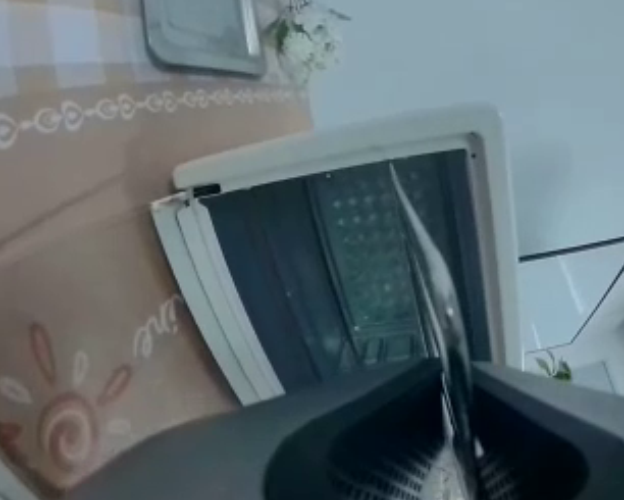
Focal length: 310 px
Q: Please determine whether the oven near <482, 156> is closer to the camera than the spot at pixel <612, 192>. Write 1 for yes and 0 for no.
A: 1
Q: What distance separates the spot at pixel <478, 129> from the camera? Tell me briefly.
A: 16.0 centimeters from the camera.
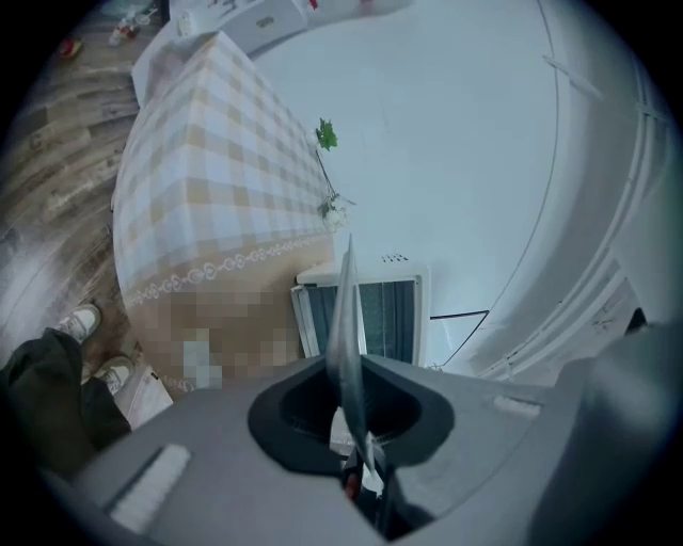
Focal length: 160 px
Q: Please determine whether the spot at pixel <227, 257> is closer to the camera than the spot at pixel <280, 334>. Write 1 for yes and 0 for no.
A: 1
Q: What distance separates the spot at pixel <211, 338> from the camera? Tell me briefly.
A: 14.1 centimeters from the camera.
